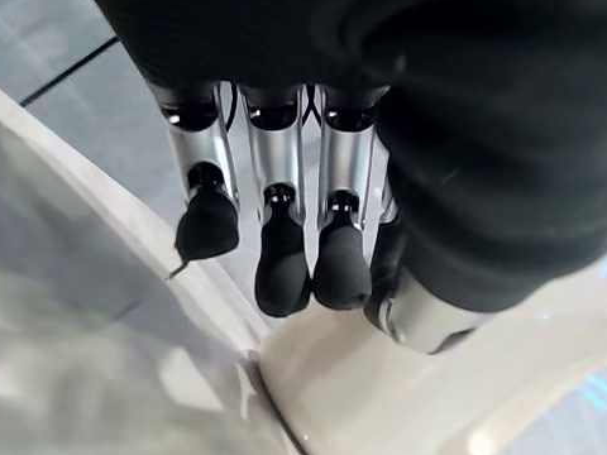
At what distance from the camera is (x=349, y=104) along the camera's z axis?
117 mm

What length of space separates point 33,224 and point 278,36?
7.8 cm

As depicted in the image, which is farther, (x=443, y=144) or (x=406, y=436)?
(x=406, y=436)

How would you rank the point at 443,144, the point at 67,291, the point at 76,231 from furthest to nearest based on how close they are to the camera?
the point at 76,231
the point at 67,291
the point at 443,144

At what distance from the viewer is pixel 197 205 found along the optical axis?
0.431 ft

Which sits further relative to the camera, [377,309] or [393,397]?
[393,397]

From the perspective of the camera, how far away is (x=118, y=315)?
4.18 inches

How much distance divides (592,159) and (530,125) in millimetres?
10

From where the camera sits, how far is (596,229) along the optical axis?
0.063 meters

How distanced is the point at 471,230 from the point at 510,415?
0.138m

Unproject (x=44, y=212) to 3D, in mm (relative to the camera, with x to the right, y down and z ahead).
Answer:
(-69, -3, 110)

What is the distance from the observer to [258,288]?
5.18 inches

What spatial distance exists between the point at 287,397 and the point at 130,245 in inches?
3.47

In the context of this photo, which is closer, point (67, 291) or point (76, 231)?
point (67, 291)

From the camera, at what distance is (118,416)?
3.01 inches

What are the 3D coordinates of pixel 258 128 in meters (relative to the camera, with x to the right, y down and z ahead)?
(-0.014, -0.031, 0.131)

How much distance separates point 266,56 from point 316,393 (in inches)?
5.57

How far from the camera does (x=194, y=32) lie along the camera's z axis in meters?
0.068

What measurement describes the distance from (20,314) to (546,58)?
0.090m

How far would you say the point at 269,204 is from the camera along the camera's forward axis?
0.152 m

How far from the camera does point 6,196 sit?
3.95 inches

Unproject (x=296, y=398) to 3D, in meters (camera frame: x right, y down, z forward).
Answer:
(-0.003, 0.074, 0.164)

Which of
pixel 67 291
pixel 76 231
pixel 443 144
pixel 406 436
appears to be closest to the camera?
pixel 443 144
